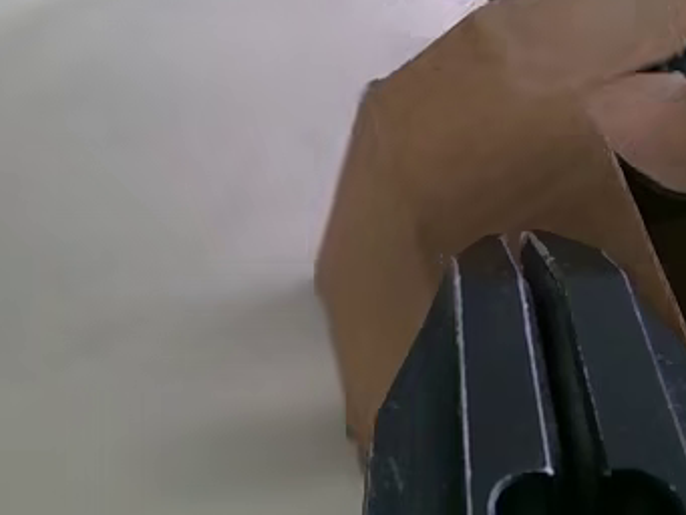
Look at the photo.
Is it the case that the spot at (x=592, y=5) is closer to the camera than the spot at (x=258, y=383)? Yep.
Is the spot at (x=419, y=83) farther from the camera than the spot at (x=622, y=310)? Yep.
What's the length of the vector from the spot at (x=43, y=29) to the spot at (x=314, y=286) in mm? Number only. 104
